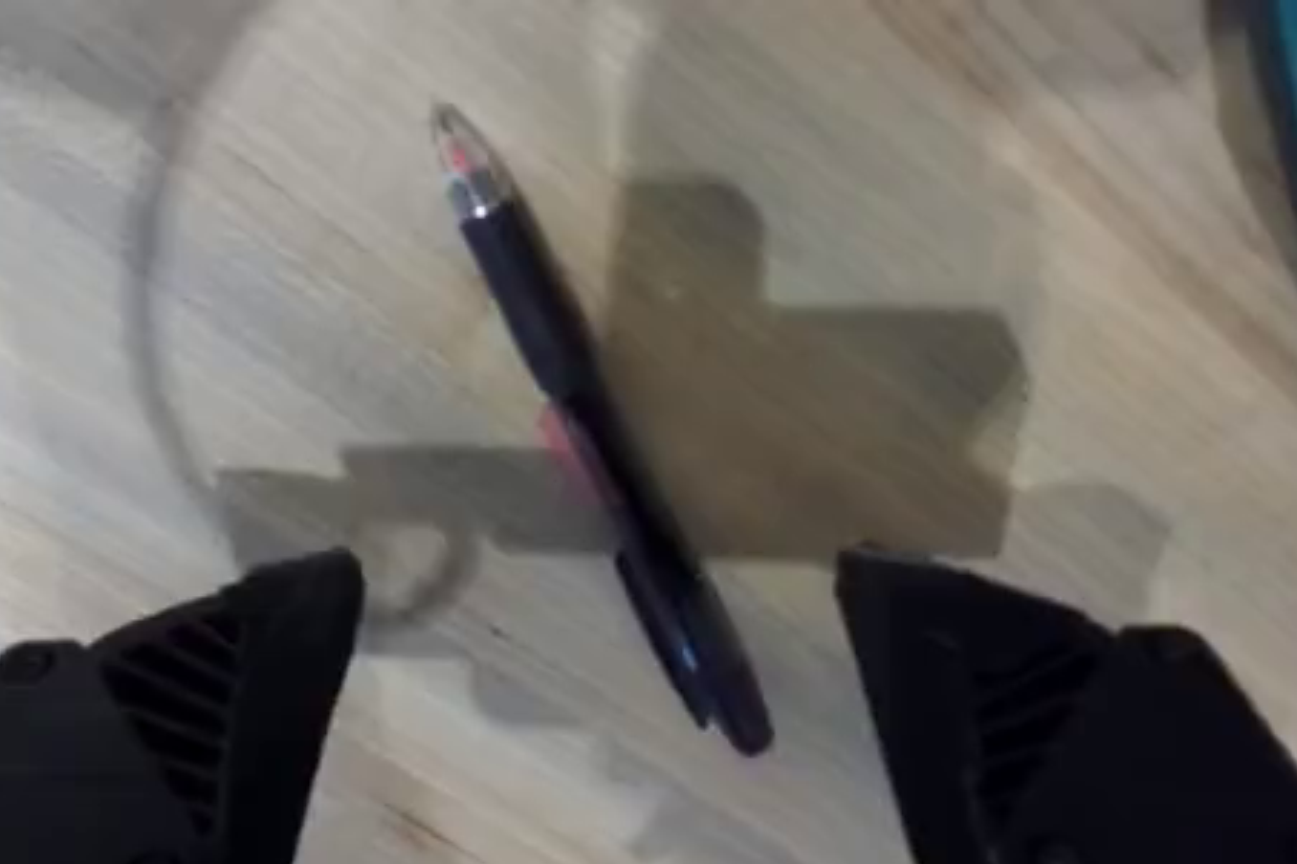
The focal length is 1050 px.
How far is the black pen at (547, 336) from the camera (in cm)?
20.9
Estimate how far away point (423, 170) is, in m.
0.180
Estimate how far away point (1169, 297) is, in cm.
18.0
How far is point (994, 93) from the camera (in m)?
0.166
